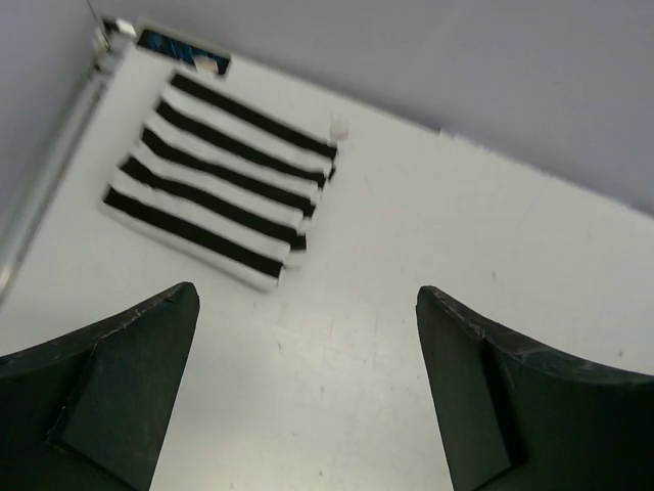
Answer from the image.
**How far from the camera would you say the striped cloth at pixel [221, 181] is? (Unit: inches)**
Close to 17.1 inches.

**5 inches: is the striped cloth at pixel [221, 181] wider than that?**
yep

